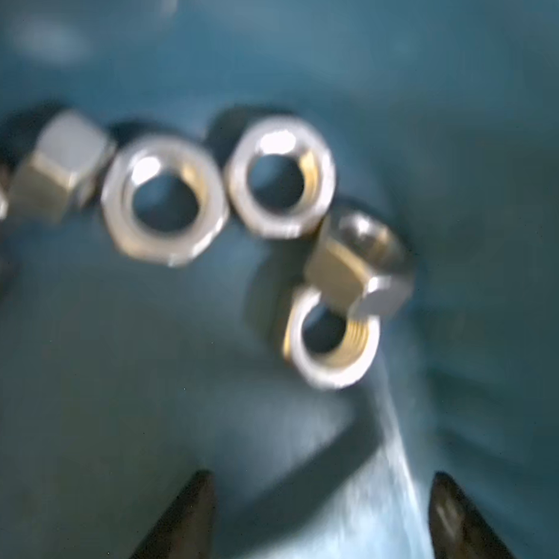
the small hex nut at pixel (361, 265) - width: 24 mm
camera range to the small hex nut at pixel (361, 265): 86 mm
